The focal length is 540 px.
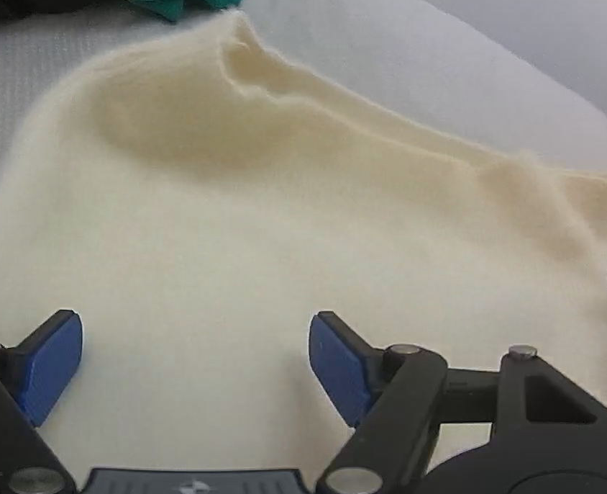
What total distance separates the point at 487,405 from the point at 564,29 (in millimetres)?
1701

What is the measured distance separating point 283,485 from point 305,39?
0.455 meters

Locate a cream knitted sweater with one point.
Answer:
(234, 213)

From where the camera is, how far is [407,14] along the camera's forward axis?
2.064 ft

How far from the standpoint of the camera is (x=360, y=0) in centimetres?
59.8

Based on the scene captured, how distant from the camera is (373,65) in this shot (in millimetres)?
474

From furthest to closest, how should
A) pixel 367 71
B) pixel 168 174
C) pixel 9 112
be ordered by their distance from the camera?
pixel 367 71 → pixel 9 112 → pixel 168 174

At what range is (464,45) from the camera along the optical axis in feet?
2.068

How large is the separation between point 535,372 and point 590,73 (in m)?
1.756

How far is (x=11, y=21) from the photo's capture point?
31.9cm

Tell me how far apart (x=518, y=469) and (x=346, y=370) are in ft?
0.200

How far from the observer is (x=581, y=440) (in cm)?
7.0

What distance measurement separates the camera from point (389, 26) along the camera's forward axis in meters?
0.571

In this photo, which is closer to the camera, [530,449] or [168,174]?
[530,449]

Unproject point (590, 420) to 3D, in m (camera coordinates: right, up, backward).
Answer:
(0.051, -0.030, -0.080)

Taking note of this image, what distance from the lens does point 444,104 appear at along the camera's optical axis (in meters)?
0.473

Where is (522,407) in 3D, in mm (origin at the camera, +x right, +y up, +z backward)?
(39, -28, -86)

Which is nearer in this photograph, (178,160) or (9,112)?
(178,160)
